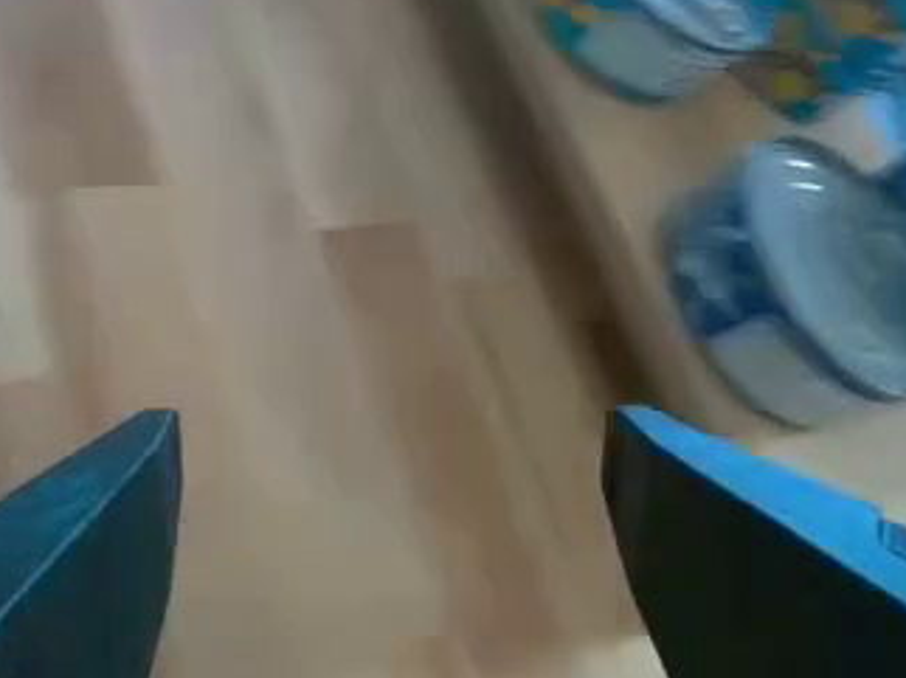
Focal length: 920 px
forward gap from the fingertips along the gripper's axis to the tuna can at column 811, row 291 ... 13.9 cm
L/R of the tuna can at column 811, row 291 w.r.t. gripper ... Right
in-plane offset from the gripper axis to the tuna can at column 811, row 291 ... Right 12.4 cm, down 3.3 cm
